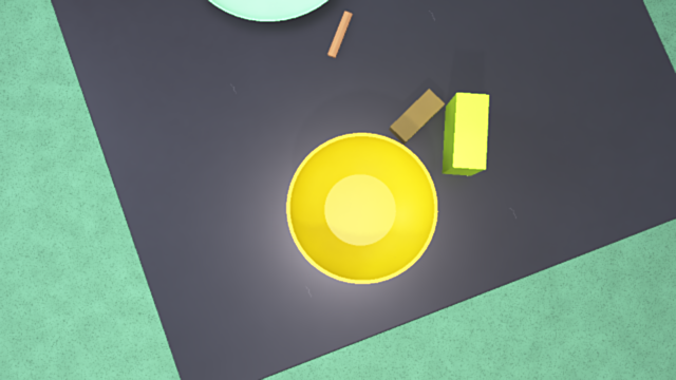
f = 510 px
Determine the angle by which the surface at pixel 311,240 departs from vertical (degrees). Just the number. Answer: 37
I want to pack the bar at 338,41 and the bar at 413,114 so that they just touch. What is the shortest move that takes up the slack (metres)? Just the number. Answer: 0.116
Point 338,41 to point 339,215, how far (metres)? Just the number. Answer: 0.226
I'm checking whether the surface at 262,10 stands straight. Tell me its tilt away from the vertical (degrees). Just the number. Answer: 71
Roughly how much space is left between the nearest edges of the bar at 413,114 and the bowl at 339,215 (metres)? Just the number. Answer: 0.030
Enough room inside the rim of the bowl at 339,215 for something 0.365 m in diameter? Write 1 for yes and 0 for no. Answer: 0
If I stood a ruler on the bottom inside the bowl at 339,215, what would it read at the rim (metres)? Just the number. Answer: 0.054
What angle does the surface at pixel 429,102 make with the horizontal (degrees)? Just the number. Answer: 0
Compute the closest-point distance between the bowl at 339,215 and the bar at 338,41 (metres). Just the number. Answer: 0.124
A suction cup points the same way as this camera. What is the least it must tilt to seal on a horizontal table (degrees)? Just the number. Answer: 5
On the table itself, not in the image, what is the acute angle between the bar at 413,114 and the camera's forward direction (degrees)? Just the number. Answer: 47
